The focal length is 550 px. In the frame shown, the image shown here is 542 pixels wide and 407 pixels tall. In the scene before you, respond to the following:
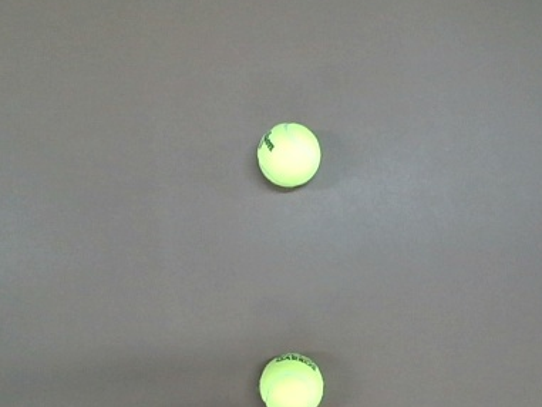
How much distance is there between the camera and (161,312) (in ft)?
2.04

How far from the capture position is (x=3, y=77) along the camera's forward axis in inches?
25.75

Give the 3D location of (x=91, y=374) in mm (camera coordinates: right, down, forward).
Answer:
(-201, 193, 618)

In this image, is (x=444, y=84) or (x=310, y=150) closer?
(x=310, y=150)

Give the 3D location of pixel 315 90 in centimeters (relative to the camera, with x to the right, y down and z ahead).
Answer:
(5.1, -12.6, 63.4)

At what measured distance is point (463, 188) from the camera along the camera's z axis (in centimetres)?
61.5

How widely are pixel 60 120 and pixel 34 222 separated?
4.67 inches

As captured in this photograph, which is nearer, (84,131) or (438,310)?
(438,310)

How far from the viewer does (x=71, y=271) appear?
0.63m

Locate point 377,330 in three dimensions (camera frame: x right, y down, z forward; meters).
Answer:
(0.121, 0.144, 0.605)

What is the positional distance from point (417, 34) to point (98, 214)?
0.41 metres

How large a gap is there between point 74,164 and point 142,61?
139mm

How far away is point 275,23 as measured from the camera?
2.112 feet

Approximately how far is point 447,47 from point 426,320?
0.31 m

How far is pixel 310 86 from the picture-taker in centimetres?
63.5

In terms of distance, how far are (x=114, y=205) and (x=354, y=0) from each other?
14.06 inches

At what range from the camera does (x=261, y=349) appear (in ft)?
2.00

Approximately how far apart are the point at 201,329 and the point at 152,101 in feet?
0.86

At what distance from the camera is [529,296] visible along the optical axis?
600 mm

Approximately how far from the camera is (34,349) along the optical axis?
0.62m
